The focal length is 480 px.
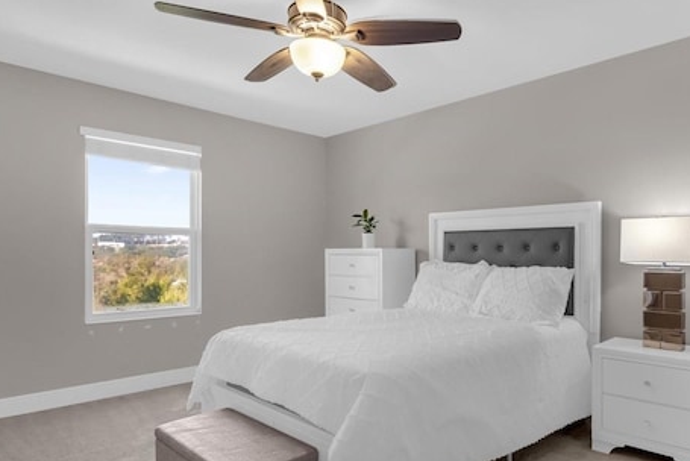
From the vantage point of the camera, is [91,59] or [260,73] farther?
[91,59]

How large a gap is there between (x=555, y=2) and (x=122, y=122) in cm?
339

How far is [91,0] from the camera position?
2734mm

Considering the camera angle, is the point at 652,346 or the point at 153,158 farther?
the point at 153,158

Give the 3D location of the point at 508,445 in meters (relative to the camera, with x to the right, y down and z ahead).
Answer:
(0.79, 1.03, 2.24)

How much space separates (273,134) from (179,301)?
1893 mm

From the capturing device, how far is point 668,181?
2.81 meters

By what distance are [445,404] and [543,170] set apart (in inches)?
86.5

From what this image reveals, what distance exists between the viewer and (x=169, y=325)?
174 inches

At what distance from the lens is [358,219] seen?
510 centimetres

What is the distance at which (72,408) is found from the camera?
3758mm

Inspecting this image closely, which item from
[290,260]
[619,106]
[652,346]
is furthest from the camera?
[290,260]

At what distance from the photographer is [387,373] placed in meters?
1.88

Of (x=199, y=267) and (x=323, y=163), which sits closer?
(x=199, y=267)

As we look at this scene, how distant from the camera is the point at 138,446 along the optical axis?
2982 millimetres

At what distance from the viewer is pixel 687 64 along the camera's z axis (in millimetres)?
2743

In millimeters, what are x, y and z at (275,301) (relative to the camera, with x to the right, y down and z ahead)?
(-701, 732, 5088)

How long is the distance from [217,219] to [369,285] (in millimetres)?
1580

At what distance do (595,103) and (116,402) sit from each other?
4150 millimetres

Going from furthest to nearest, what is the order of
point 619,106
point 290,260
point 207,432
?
point 290,260 → point 619,106 → point 207,432

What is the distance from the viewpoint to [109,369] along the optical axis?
407 cm

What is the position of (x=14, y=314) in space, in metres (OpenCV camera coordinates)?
(-2.31, 0.60, 3.67)

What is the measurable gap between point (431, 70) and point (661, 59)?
1.48m
